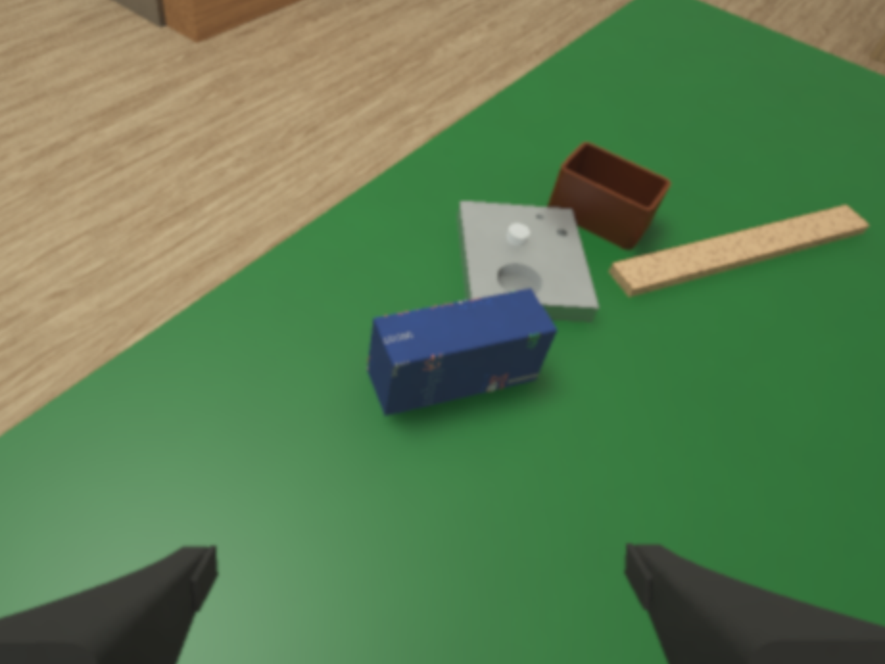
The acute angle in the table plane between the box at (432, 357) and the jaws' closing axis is 20 degrees.
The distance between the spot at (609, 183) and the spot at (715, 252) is 95 millimeters.
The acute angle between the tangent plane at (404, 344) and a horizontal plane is 0 degrees.
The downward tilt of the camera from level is 49 degrees.
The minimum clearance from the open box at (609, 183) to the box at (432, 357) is 134 millimeters.
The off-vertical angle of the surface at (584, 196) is 0 degrees.
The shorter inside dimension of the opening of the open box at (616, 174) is 42 millimeters.
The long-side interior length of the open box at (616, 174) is 69 millimeters.
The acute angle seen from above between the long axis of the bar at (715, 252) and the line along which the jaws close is 24 degrees.
